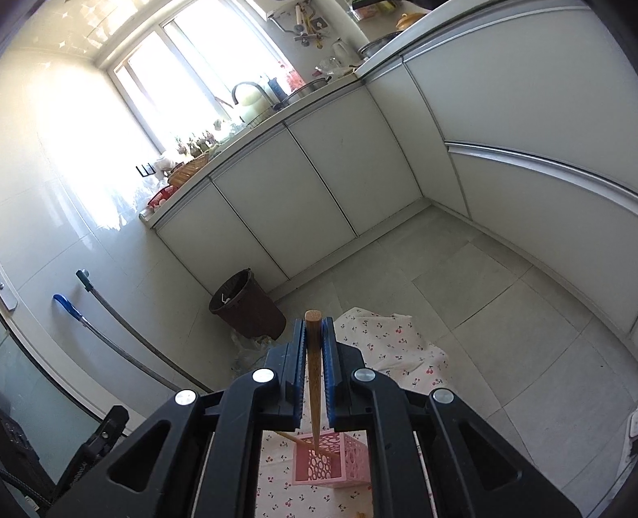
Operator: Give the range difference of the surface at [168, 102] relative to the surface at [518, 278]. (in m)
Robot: ~0.673 meters.
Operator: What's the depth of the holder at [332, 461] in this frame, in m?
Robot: ~0.280 meters.
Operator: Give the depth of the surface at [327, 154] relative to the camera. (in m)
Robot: ~1.020 meters.
